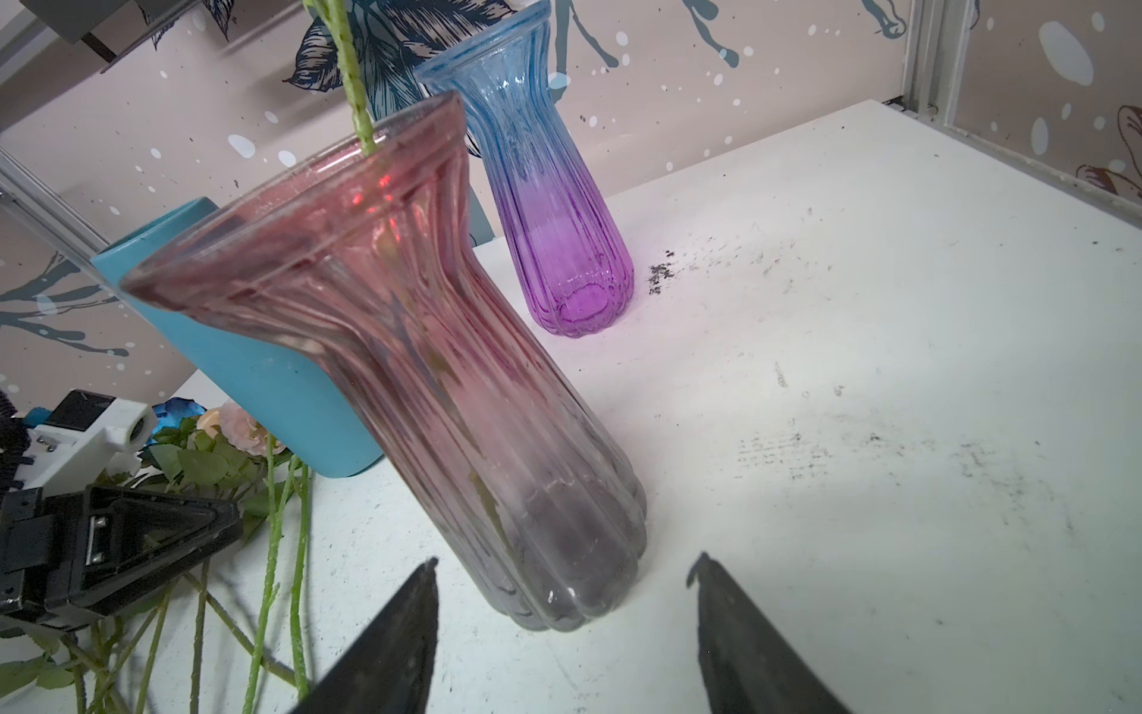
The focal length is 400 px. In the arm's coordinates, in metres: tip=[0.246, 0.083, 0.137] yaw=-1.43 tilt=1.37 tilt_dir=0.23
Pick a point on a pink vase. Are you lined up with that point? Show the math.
Pink vase: at (433, 345)
Where the gripper would land if it went straight down: (678, 708)
Error right in the image ≈ -0.029 m
Error up in the image ≈ 0.054 m
Image right, in the arm's axes = (cos(yaw), sin(yaw)) = (cos(-1.43), sin(-1.43)) = (0.140, -0.990)
Image up, in the arm's axes = (-sin(yaw), cos(yaw)) = (0.990, 0.140)
Move = error right × image right + error up × image up = -0.029 × (0.140, -0.990) + 0.054 × (0.990, 0.140) = (0.049, 0.036) m
Target = tip + move = (0.246, 0.083) + (0.049, 0.036) = (0.295, 0.119) m
Length of the move = √(0.049² + 0.036²) = 0.061 m
Lined up (within 0.02 m)? 0.061 ≥ 0.02, so no
